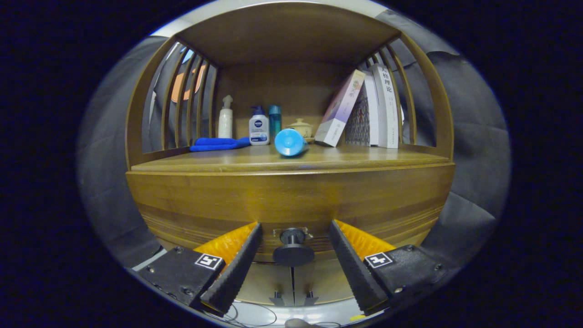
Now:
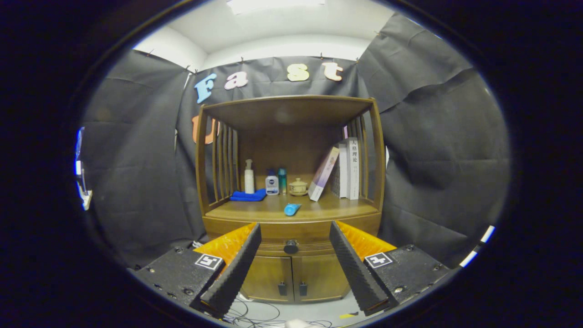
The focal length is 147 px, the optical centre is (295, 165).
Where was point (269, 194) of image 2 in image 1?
[254, 143]
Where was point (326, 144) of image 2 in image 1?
[339, 79]
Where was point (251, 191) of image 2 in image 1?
[227, 137]
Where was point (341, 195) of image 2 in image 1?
[372, 141]
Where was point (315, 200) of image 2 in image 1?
[331, 144]
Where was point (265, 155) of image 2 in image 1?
[252, 91]
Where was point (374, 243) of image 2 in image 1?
on the gripper
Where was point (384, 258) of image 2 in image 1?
on the gripper
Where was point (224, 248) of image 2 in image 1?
on the gripper
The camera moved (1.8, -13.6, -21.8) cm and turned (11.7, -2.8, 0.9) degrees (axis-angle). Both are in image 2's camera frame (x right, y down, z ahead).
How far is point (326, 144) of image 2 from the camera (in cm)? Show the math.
Same point in image 1: (339, 79)
Lens distortion: too large to triangulate
Estimated depth ≈ 69.9 cm
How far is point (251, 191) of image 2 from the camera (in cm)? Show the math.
Same point in image 1: (227, 137)
Lens distortion: too large to triangulate
Estimated depth ≈ 65.2 cm
